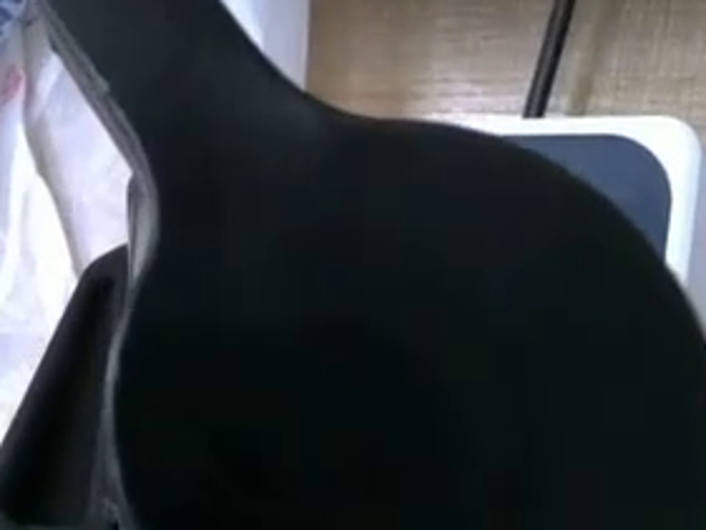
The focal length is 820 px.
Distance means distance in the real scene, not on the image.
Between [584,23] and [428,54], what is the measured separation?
40mm

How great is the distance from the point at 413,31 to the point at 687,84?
73 millimetres

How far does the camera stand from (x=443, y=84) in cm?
24.0

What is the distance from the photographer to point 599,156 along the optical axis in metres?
0.15

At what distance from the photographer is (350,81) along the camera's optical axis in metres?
0.26

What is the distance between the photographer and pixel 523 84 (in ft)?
0.75

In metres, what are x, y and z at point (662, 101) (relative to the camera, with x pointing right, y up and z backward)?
(0.071, 0.038, -0.215)

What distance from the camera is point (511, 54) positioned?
0.23 m

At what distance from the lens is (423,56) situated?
0.799 feet

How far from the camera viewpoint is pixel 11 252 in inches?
12.25

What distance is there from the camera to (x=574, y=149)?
5.97 inches

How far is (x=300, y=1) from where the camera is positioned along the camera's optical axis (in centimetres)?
22.6

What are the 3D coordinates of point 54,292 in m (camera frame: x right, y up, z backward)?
(-0.110, -0.010, -0.291)

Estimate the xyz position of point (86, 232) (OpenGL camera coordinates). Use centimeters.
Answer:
(-9.6, 1.2, -29.0)
